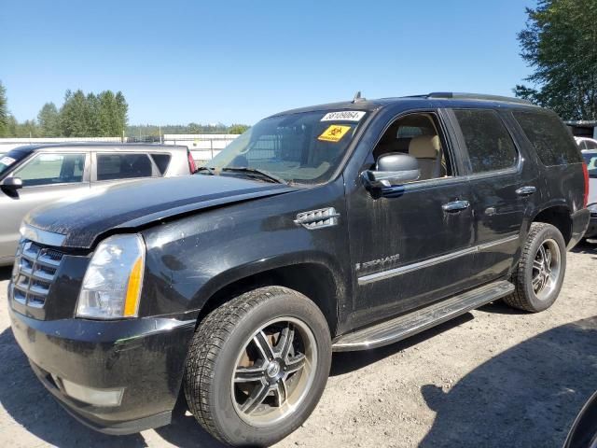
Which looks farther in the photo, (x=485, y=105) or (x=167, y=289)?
(x=485, y=105)

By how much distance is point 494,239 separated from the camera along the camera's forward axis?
3.79 metres

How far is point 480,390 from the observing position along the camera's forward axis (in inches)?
121

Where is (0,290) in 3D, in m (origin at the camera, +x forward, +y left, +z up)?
(5.36, 3.46, -0.77)

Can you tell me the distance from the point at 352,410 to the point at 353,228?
1137 mm

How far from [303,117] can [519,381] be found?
2.46 meters

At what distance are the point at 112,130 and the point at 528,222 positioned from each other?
73.0m

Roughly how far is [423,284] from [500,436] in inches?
41.4

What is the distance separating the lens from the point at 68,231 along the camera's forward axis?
2271 millimetres

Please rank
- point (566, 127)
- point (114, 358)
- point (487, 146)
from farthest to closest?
point (566, 127), point (487, 146), point (114, 358)

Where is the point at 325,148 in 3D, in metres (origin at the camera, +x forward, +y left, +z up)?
(3.11, -0.18, 0.51)

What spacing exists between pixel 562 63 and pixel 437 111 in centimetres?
3413

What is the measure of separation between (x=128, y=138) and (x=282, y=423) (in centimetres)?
2765

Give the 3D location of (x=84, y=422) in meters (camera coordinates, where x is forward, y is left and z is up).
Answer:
(2.19, 1.01, -0.94)

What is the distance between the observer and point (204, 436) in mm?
2631

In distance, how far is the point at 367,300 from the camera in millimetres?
2953

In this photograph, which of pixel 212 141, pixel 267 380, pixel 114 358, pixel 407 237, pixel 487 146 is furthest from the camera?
pixel 212 141

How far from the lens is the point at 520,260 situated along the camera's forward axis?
13.8ft

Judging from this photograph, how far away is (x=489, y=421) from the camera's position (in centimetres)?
274

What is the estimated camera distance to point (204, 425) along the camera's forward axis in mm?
2266

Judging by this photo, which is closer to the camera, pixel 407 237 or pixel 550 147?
pixel 407 237

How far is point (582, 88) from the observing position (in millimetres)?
31906

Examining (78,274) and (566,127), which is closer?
(78,274)
